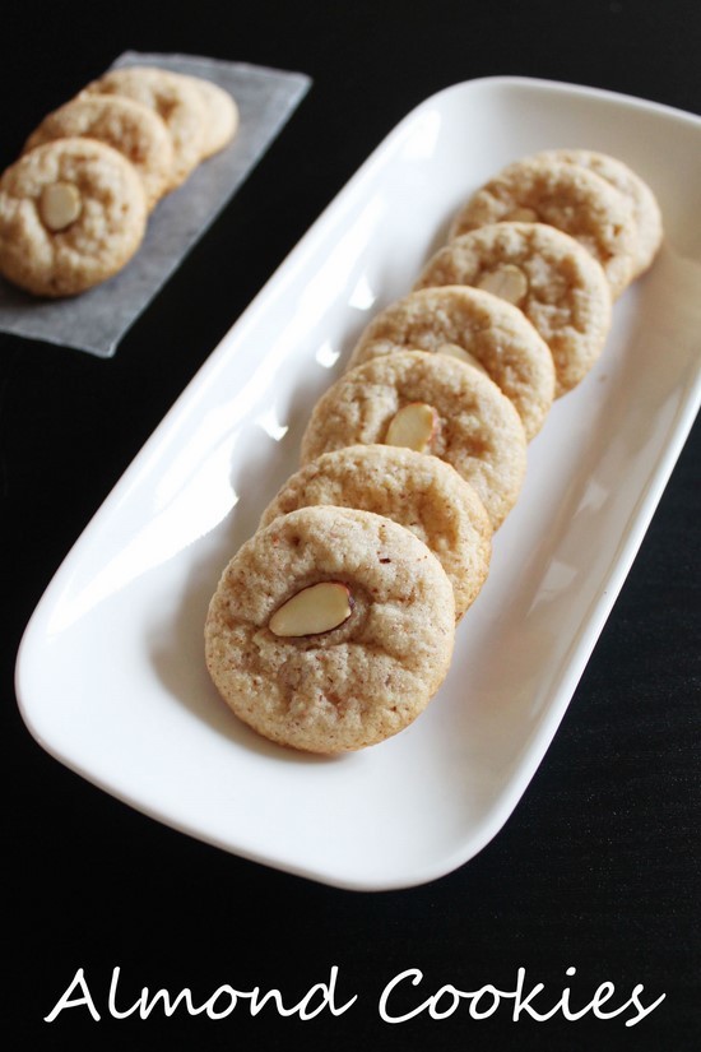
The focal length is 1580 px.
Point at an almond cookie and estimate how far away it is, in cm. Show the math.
Position in the image: (330, 629)
Edges: (223, 698), (437, 560)
Apparent size = √((437 − 223)² + (698 − 560)²) = 255 px
Physical size ≈ 5.5 cm
Depth = focal length × physical size / apparent size = 1580 × 5.5 / 255 = 34.1 cm
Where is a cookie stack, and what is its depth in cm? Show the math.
Position in the image: (425, 457)
Edges: (261, 732), (598, 156)
Apparent size = √((598 − 261)² + (732 − 156)²) = 667 px
Physical size ≈ 15.9 cm
Depth = focal length × physical size / apparent size = 1580 × 15.9 / 667 = 37.7 cm
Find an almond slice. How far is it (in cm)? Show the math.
Position in the image: (314, 610)
Edges: (269, 628), (351, 596)
Apparent size = √((351 − 269)² + (628 − 596)²) = 88 px
Physical size ≈ 1.9 cm
Depth = focal length × physical size / apparent size = 1580 × 1.9 / 88 = 34.1 cm
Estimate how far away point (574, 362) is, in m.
0.411
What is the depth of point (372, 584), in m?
0.342
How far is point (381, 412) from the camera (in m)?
0.384
